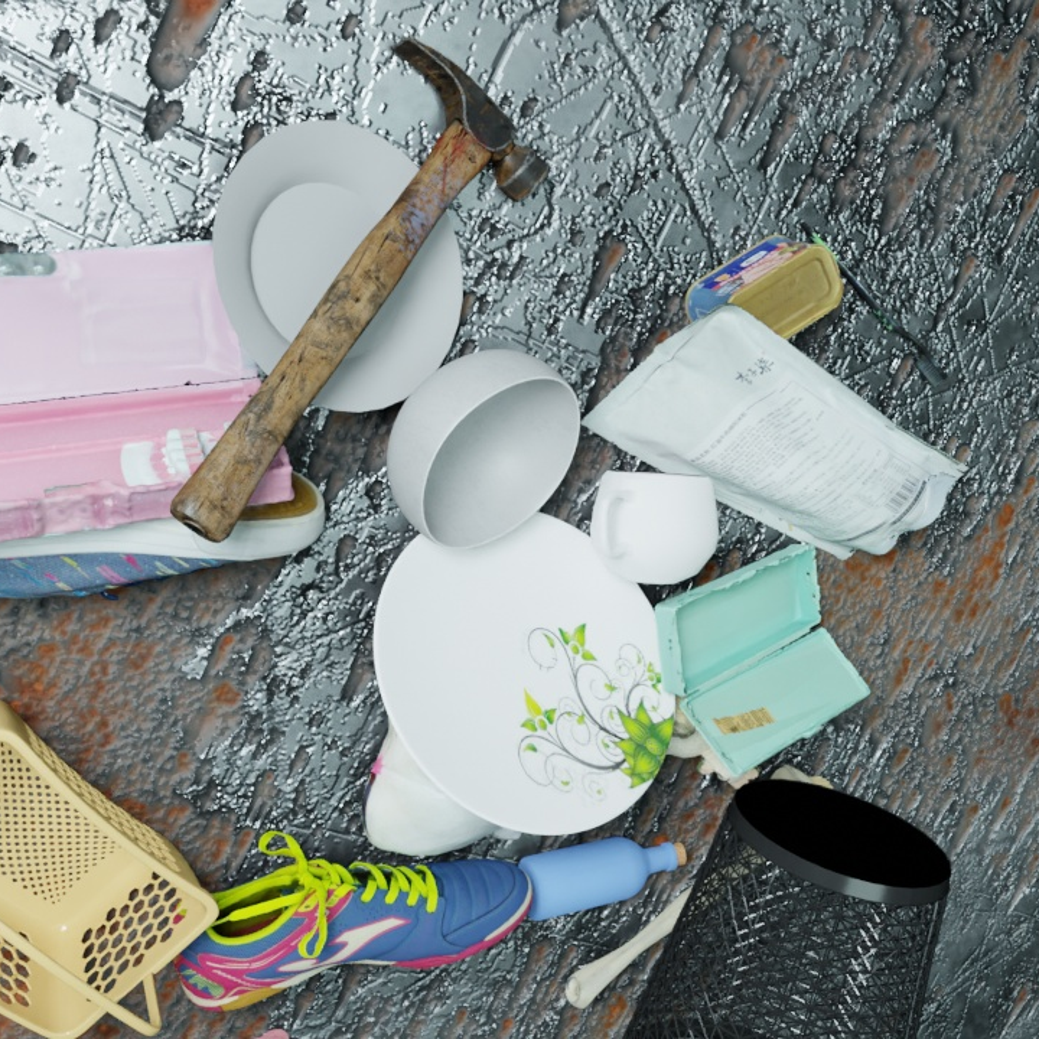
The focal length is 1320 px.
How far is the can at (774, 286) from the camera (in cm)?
93.8
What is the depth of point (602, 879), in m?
0.996
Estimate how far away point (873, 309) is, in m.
1.001
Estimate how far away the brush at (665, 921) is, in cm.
106.8
